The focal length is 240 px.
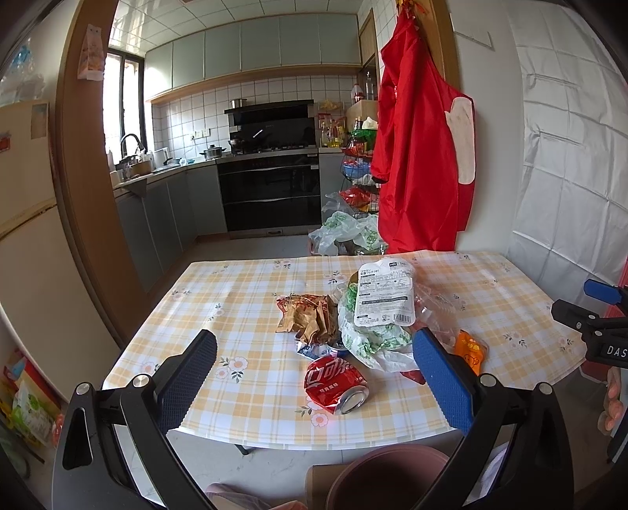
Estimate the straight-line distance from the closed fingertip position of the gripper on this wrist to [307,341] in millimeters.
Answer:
281

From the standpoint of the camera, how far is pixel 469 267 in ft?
2.247

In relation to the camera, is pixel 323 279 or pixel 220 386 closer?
pixel 220 386

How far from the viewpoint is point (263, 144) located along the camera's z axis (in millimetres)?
2172

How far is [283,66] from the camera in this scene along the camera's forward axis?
170.8 centimetres

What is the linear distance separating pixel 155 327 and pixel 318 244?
112.2 cm

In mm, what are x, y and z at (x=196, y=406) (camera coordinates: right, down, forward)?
(-204, 257, 334)

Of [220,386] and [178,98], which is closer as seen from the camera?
[220,386]

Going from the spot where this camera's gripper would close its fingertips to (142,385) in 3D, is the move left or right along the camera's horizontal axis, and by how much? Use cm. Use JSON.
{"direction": "left", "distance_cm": 6.0}

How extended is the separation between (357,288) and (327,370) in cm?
17.3

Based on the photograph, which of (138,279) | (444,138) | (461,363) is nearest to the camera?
(461,363)

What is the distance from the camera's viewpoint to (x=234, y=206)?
6.968ft

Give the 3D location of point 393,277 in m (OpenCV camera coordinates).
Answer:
(0.159, 0.034, 0.456)

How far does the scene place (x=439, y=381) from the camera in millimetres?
81

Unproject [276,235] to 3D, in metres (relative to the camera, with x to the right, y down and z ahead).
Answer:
(-0.331, -0.240, 2.252)

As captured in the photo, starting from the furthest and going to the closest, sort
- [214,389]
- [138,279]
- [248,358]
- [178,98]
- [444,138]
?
1. [178,98]
2. [138,279]
3. [444,138]
4. [248,358]
5. [214,389]

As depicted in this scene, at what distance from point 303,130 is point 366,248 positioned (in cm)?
156.9

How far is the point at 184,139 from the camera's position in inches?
88.63

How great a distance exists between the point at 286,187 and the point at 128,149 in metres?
1.673

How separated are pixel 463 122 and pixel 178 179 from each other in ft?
6.757

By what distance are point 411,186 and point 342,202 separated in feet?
3.237

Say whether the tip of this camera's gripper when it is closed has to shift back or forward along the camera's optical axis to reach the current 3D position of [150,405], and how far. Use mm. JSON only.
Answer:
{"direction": "back", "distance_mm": 72}

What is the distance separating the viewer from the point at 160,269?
1.536 m

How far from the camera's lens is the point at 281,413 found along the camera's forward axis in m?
0.334

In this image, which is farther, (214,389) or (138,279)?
(138,279)

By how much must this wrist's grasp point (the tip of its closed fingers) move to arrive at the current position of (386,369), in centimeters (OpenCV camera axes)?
(12.1, 14.1, 21.9)

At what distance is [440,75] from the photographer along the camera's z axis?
0.510m
